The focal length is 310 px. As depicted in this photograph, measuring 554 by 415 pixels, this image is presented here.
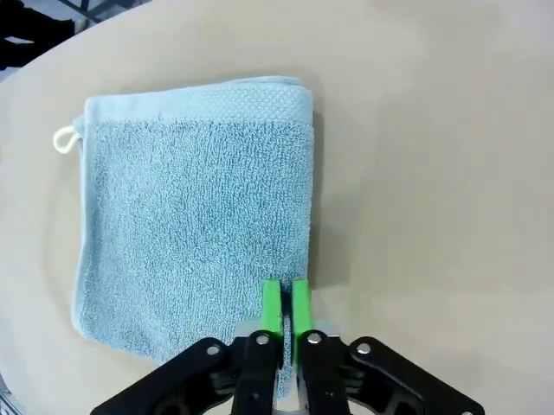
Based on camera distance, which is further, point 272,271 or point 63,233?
point 63,233

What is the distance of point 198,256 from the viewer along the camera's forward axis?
15.8 cm

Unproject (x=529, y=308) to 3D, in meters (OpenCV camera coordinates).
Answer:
(0.143, 0.054, 0.132)

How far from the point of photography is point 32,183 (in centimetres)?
25.2

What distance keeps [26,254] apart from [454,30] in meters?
0.434

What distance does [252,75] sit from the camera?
167 millimetres

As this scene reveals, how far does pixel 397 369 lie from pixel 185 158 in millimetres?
130

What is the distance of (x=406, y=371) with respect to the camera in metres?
0.081

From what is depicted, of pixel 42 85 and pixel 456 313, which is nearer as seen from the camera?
pixel 456 313

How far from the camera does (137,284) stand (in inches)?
6.76

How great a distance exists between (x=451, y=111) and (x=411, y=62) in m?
0.033

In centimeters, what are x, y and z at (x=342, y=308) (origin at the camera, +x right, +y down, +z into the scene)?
(3.5, 5.3, 16.7)

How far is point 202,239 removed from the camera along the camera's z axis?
155 mm

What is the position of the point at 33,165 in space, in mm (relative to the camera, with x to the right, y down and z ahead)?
(-250, -49, 248)

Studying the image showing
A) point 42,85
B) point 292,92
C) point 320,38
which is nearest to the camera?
point 292,92

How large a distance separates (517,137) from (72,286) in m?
0.356

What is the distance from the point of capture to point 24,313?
0.300m

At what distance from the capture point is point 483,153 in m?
0.133

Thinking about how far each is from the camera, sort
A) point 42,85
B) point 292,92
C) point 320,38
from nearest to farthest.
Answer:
point 292,92 → point 320,38 → point 42,85

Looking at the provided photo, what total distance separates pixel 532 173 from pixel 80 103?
32.1 centimetres

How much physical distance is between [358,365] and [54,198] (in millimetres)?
283

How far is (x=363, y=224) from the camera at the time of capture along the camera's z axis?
0.158m
